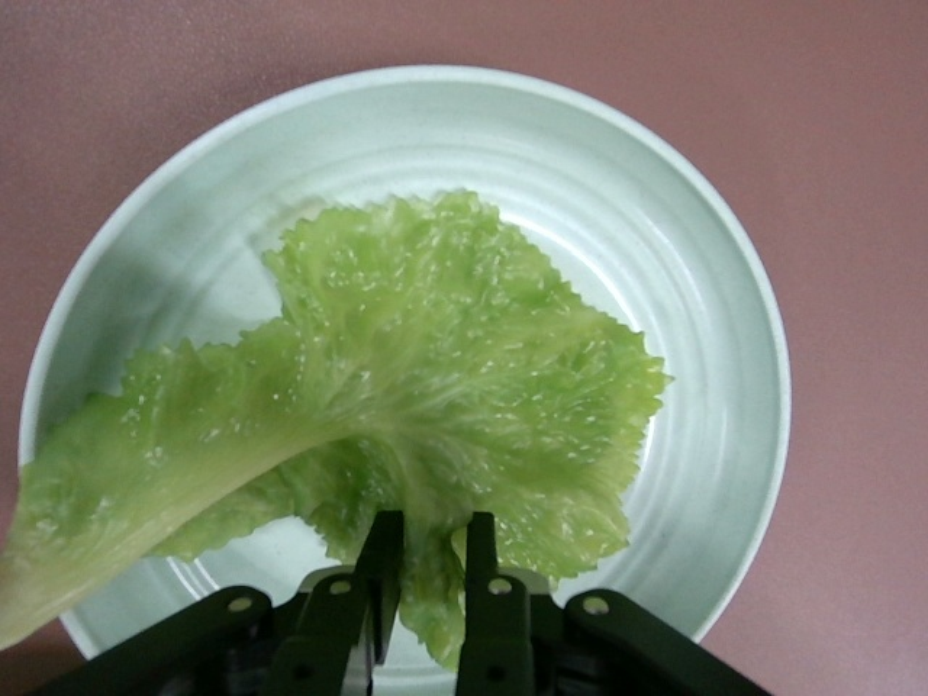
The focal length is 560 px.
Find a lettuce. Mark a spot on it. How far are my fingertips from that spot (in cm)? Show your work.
Where the fingertips would meet: pixel (433, 566), depth ≈ 16.4 cm
Lettuce: pixel (434, 376), depth ≈ 13.9 cm
Ahead = object depth - fingertip depth = 13.9 - 16.4 = -2.5 cm
Right of the fingertips ≈ 0.2 cm
Down from the fingertips ≈ -5.7 cm
Total distance = √(ahead² + right² + down²) = √((-2.5)² + 0.2² + (-5.7)²) = 6.2 cm
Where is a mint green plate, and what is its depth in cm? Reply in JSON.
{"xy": [709, 274], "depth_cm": 15.6}
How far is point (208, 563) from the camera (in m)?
0.154
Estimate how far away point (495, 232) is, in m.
0.147
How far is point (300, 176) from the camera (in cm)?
13.3
